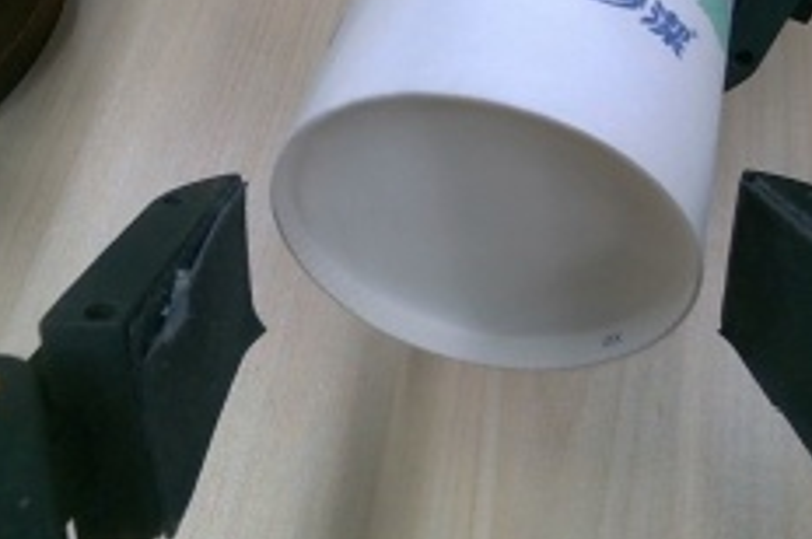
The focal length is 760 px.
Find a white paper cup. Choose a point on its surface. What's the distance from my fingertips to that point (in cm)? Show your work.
Where the fingertips would meet: at (481, 225), depth ~ 11.4 cm
White paper cup: at (495, 162), depth ~ 8.5 cm
Ahead = object depth - fingertip depth = 8.5 - 11.4 = -2.9 cm
Right of the fingertips ~ -0.1 cm
Down from the fingertips ~ -0.9 cm
Straight-line distance = sqrt(ahead**2 + right**2 + down**2) = sqrt((-2.9)**2 + (-0.1)**2 + (-0.9)**2) = 3.0 cm
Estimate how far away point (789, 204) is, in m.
0.085
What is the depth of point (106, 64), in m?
0.186
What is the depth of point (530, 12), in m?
0.083
